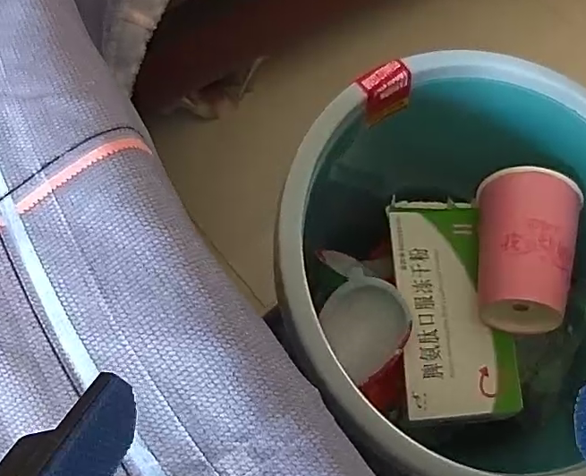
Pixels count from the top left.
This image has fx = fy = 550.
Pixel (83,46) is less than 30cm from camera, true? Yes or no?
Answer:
Yes
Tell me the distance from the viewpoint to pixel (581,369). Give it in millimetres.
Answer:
~303mm
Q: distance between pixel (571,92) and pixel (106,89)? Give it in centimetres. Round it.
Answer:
~25cm
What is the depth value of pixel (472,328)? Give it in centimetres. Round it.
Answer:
~32cm
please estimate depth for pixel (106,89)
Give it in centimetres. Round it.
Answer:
~20cm
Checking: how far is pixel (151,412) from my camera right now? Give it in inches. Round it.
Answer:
~6in
